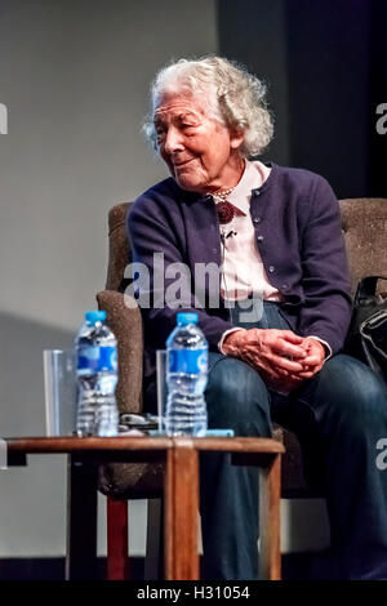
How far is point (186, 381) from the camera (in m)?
7.026
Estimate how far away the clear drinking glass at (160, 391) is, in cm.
704.7
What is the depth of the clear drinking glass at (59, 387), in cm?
702.6
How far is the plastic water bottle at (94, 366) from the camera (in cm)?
700.3
